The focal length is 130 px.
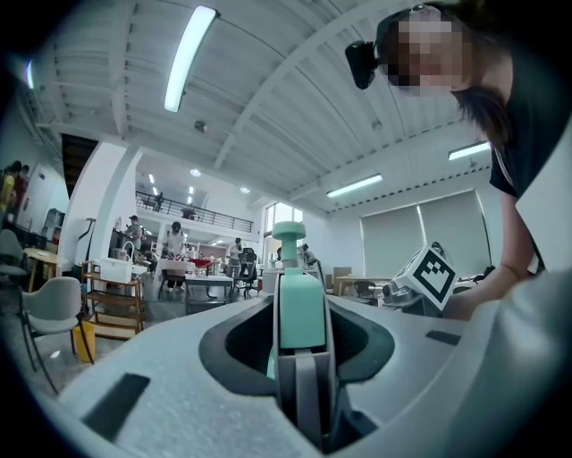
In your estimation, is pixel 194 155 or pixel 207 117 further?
pixel 194 155

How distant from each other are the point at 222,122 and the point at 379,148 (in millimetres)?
2554

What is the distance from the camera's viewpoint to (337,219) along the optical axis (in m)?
4.606

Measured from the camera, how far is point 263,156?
2.319 meters

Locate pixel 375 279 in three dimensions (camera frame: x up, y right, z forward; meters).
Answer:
(-1.332, 2.231, 3.048)

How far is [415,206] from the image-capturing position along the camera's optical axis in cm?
296.4

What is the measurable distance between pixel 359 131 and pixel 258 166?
76.42 inches

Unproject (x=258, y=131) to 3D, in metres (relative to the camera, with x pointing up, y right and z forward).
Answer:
(1.477, -0.472, 1.764)

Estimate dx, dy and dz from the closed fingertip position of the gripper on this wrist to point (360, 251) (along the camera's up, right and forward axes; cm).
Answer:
(-68.0, 219.8, 379.8)

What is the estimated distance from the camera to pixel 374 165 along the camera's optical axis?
2.113m

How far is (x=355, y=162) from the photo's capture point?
7.431ft

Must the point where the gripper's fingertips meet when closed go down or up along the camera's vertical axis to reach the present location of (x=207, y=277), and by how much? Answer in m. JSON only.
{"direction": "down", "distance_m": 0.731}

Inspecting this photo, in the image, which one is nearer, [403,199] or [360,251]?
[403,199]

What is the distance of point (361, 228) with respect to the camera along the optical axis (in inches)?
157.95

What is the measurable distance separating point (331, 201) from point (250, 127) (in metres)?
3.035

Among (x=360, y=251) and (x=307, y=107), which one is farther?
(x=360, y=251)

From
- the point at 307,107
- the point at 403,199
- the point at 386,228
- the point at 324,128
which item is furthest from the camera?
the point at 386,228

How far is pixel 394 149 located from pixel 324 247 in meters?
3.691

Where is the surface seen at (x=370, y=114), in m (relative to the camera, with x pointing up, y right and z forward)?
(1.541, 1.092, 1.347)

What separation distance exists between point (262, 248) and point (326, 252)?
2841 mm

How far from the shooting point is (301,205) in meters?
3.877

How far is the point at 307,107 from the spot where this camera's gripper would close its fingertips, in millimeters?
2069

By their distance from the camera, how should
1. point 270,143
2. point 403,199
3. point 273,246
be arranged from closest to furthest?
point 270,143 → point 403,199 → point 273,246

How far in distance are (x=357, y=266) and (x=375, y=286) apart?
1010 millimetres

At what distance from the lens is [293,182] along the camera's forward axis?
10.149ft

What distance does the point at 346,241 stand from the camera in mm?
4289

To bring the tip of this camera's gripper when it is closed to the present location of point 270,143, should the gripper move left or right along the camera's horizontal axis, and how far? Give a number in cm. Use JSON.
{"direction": "left", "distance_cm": 33.0}
